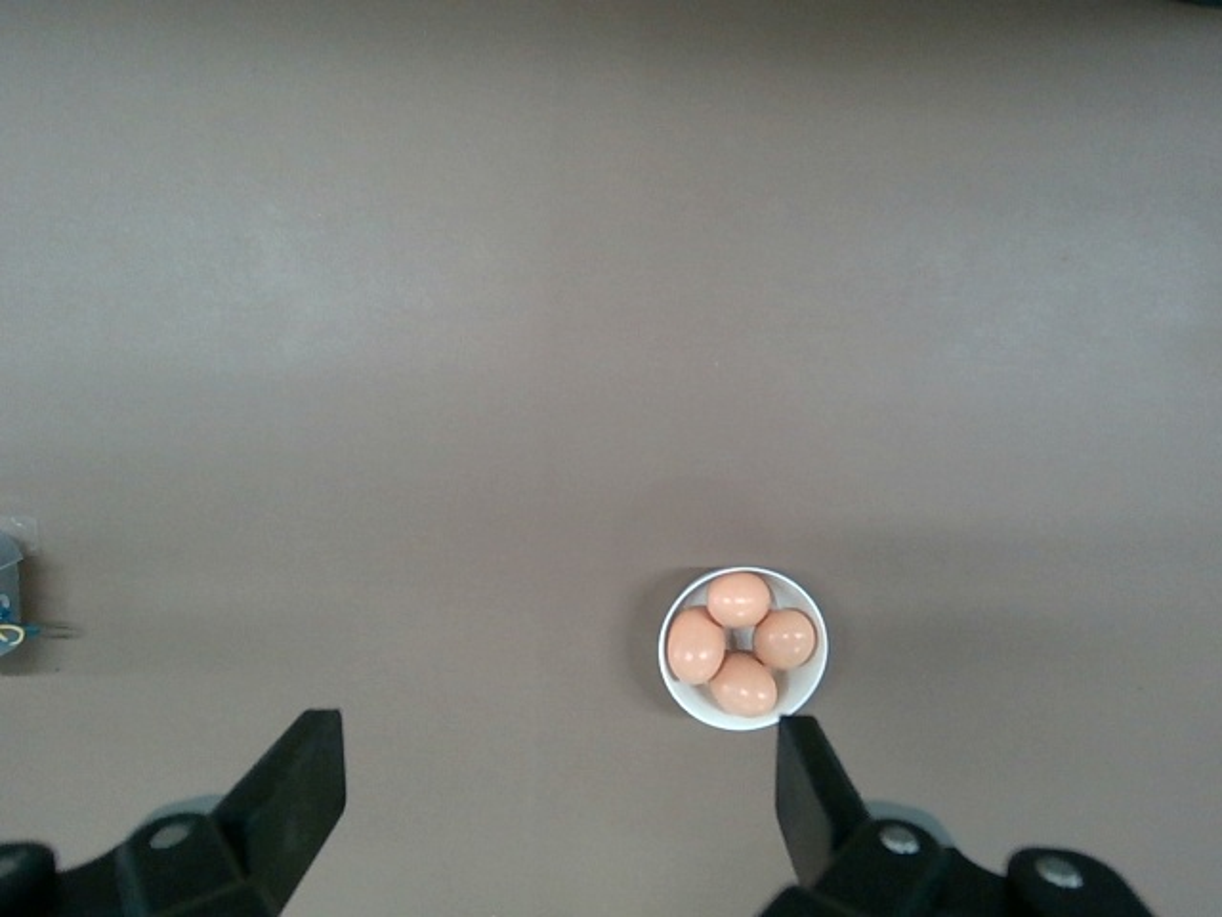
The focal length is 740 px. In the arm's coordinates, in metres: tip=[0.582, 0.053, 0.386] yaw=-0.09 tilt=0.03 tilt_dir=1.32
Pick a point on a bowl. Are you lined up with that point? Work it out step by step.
Bowl: at (795, 686)
Spot straight below the gripper: (593, 499)
Offset right in the picture ≈ 0.144 m
Offset up in the picture ≈ -0.133 m
Picture right, in the arm's axes = (cos(yaw), sin(yaw)) = (cos(-0.09), sin(-0.09)) = (0.996, -0.090)
Picture up, in the arm's axes = (-sin(yaw), cos(yaw)) = (0.090, 0.996)
Move = offset right · picture right + offset up · picture up = 0.144 · (0.996, -0.090) + (-0.133) · (0.090, 0.996) = (0.131, -0.145) m
Target = tip + move = (0.582, 0.053) + (0.131, -0.145) = (0.713, -0.092) m
Distance to move = √(0.131² + (-0.145)²) = 0.195 m
Lined up (within 0.02 m)? 0.195 ≥ 0.02, so no
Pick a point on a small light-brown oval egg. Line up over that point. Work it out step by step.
Small light-brown oval egg: at (745, 686)
Spot straight below the gripper: (593, 499)
Offset right in the picture ≈ 0.105 m
Offset up in the picture ≈ -0.127 m
Picture right, in the arm's axes = (cos(yaw), sin(yaw)) = (cos(-0.09), sin(-0.09)) = (0.996, -0.090)
Picture up, in the arm's axes = (-sin(yaw), cos(yaw)) = (0.090, 0.996)
Move = offset right · picture right + offset up · picture up = 0.105 · (0.996, -0.090) + (-0.127) · (0.090, 0.996) = (0.093, -0.136) m
Target = tip + move = (0.582, 0.053) + (0.093, -0.136) = (0.675, -0.083) m
Distance to move = √(0.093² + (-0.136)²) = 0.165 m
Lined up already (within 0.02 m)? 0.165 ≥ 0.02, so no
